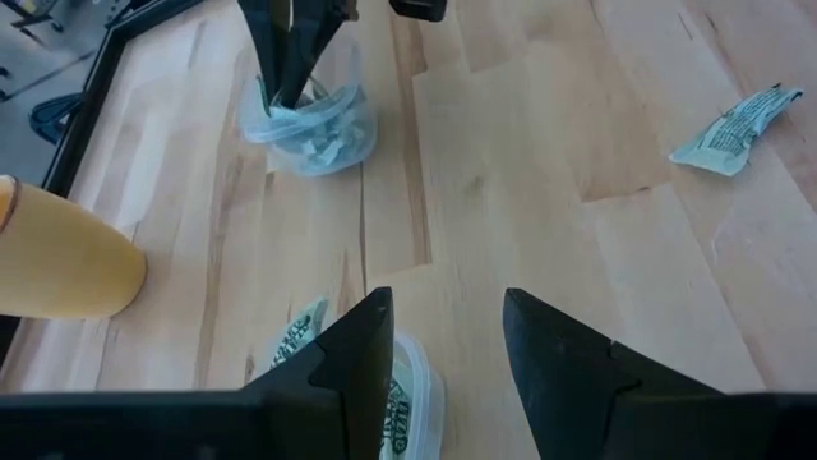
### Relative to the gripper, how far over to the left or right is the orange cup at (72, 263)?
24.3 centimetres to the left

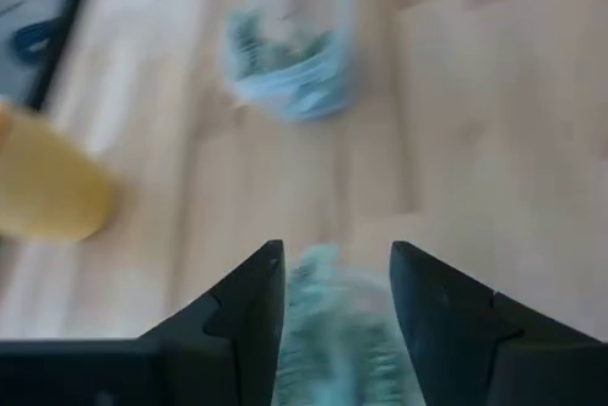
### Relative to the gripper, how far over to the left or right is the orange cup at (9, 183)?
19.8 centimetres to the left

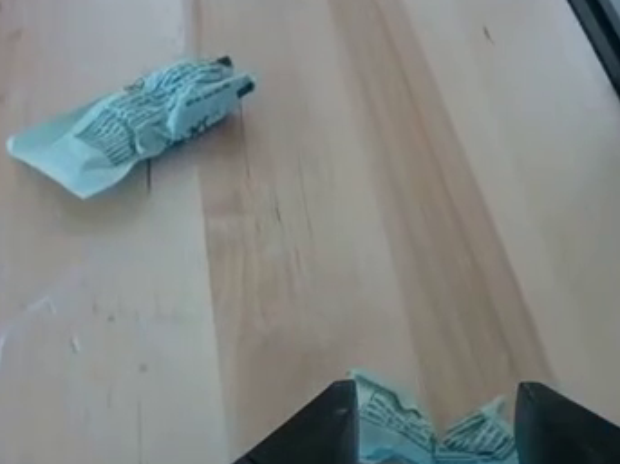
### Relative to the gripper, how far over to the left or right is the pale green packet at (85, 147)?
7.8 centimetres to the left

